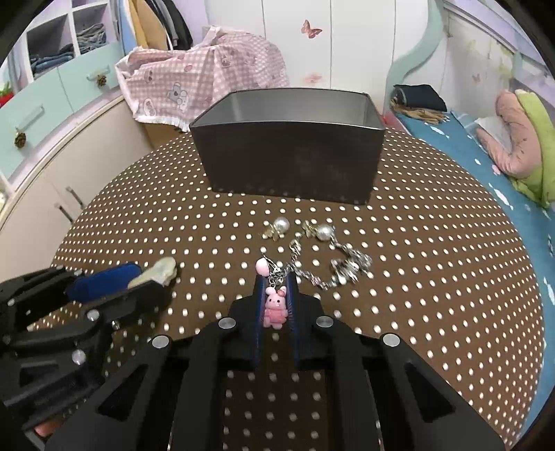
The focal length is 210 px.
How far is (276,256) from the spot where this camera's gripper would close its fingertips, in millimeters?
25

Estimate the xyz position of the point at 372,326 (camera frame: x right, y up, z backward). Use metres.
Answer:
(0.058, -0.056, -0.108)

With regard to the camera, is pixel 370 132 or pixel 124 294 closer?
pixel 124 294

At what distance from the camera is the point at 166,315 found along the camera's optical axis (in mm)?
124

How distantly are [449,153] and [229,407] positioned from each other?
1133 millimetres

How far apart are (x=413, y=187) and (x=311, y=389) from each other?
0.193 m

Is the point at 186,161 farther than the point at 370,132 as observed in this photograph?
Yes

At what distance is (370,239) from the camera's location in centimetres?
14.6

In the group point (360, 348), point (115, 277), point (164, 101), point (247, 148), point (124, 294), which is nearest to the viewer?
point (360, 348)

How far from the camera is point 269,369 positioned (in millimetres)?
100

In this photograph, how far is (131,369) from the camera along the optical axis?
48mm

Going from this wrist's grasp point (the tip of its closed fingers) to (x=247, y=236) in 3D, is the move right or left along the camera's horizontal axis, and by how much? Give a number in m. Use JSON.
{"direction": "left", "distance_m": 0.020}

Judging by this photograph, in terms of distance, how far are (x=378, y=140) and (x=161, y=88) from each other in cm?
83.5

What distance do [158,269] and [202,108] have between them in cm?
69.7

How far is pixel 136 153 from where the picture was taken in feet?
2.512

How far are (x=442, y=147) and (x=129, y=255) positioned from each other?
1.160 metres

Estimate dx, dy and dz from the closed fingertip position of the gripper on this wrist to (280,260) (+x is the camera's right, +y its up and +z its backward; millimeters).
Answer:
(4, 17, -14)

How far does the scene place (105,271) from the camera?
11.0cm

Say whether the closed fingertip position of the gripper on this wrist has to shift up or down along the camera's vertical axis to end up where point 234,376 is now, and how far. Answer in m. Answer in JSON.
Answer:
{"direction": "down", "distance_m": 0.045}

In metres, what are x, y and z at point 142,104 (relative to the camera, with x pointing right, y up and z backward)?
(-0.535, 0.516, -0.642)

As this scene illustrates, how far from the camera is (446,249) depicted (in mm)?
130

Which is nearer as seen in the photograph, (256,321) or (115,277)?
(256,321)

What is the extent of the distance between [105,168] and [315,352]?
0.901 m

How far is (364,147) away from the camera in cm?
12.6

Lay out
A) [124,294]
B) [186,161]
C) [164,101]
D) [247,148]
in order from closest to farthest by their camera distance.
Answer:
[124,294] < [247,148] < [186,161] < [164,101]

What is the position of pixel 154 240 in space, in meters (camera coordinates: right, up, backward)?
(-0.104, -0.008, -0.167)

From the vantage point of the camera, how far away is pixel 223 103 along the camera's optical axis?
185 mm
